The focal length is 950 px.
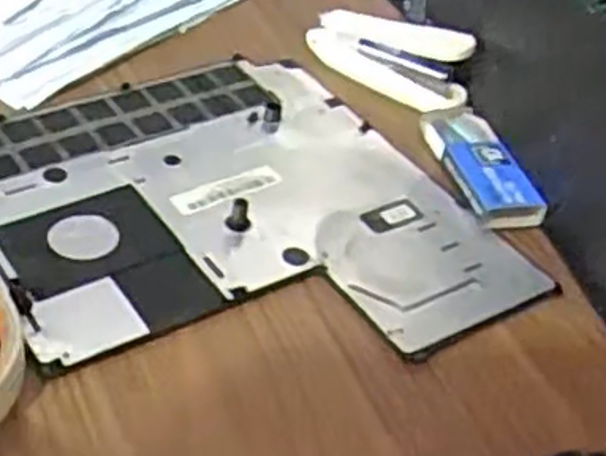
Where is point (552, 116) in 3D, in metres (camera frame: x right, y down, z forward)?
(0.121, -0.054, 0.478)

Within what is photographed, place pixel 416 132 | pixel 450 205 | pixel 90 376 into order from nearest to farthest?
pixel 90 376
pixel 450 205
pixel 416 132

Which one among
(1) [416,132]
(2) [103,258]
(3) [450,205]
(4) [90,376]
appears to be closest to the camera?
(4) [90,376]

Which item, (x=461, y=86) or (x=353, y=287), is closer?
(x=353, y=287)

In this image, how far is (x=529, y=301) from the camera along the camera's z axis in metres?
0.414

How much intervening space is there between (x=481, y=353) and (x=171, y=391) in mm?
126

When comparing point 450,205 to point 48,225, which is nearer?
point 48,225

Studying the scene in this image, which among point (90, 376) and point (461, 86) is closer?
point (90, 376)

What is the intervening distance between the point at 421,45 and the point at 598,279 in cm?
14.9

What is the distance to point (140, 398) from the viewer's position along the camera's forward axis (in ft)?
1.168

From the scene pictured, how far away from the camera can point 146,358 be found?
0.363 metres

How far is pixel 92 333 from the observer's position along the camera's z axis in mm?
361

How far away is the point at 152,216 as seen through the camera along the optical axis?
0.415 meters

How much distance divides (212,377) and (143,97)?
18.1cm

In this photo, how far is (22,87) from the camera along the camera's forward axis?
0.479 m

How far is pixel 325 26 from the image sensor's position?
529 millimetres

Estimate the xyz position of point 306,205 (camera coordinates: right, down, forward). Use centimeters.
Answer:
(0.1, -1.1, 44.4)

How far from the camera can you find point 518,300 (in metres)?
0.414

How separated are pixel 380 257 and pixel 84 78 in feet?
0.618

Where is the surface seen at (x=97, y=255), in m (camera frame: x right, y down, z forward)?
(-0.086, 0.012, 0.394)

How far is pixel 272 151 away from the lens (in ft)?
1.542

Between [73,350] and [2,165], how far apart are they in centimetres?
12.2

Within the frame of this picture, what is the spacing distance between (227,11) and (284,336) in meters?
0.260
